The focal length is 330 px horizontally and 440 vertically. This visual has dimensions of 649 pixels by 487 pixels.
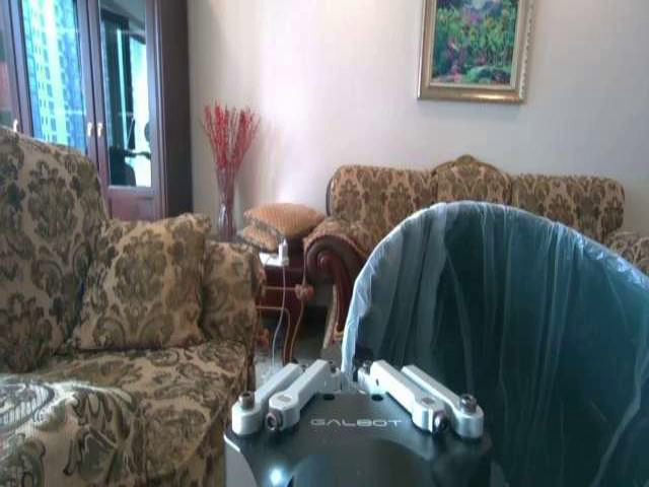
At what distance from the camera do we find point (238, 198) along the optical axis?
2672mm

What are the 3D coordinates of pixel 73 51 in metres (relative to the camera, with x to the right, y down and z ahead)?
(-1.746, -0.986, 2.228)

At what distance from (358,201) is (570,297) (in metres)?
2.10

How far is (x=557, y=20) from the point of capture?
2440 mm

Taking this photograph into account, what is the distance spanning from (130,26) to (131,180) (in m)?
0.77

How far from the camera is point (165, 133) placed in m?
2.27

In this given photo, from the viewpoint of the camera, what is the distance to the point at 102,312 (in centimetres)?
108.8

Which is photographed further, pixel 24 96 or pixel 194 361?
pixel 24 96

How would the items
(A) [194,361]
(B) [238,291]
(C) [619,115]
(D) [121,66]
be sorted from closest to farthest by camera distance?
(A) [194,361] < (B) [238,291] < (D) [121,66] < (C) [619,115]

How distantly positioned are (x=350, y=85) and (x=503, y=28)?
117.5 centimetres

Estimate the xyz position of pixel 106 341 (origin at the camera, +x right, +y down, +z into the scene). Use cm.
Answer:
(-72.3, 23.5, 105.8)

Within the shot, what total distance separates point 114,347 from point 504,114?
2709mm

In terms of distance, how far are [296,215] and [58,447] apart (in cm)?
187.0

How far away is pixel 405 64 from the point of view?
2.51 metres

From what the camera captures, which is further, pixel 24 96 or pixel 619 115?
pixel 619 115

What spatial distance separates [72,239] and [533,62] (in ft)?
9.73

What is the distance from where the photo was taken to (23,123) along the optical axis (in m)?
2.23

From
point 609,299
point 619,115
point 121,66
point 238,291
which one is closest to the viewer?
point 609,299

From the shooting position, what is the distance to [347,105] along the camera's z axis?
2.56 meters

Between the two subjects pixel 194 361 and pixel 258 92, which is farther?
pixel 258 92

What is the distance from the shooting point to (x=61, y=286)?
1.07m

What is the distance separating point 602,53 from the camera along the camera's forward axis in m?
2.45

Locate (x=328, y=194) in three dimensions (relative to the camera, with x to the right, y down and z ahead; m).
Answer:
(-0.013, -0.286, 2.476)
